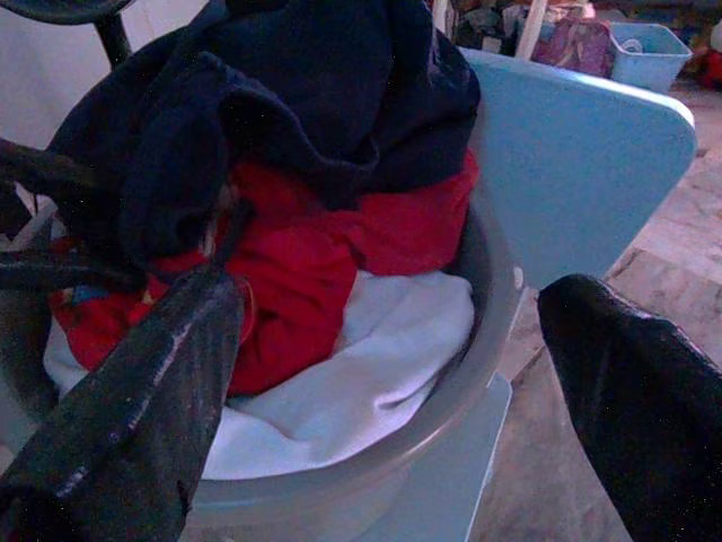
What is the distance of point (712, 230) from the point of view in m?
1.153

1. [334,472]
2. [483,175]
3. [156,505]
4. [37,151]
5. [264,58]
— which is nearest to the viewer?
[156,505]

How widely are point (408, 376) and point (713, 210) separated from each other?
1.366 metres

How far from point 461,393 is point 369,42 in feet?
0.713

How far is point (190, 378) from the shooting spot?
72 mm

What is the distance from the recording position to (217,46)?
28.4 cm

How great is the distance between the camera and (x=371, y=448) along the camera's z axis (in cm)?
17.7

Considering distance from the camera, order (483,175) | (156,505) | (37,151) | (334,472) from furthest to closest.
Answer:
(483,175), (37,151), (334,472), (156,505)

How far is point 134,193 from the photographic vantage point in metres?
0.225

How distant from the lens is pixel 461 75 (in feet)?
1.057

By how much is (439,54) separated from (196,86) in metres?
0.175

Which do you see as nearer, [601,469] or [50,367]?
[601,469]

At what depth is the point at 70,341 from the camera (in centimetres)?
23.0

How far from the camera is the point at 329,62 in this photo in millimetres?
279

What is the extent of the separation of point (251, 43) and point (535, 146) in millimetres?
226

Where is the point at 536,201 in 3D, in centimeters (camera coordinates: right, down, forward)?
(14.9, -5.6, 38.6)

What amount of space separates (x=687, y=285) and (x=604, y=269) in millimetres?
842

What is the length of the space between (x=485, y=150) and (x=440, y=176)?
0.289ft

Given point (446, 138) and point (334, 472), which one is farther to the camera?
point (446, 138)

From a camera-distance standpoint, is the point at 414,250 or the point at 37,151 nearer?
the point at 37,151

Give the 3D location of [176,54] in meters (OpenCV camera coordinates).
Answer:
(-0.111, -0.128, 0.275)

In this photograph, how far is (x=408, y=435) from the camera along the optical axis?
188 millimetres

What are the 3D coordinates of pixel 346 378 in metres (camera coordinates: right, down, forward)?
(-0.006, 0.051, 0.210)
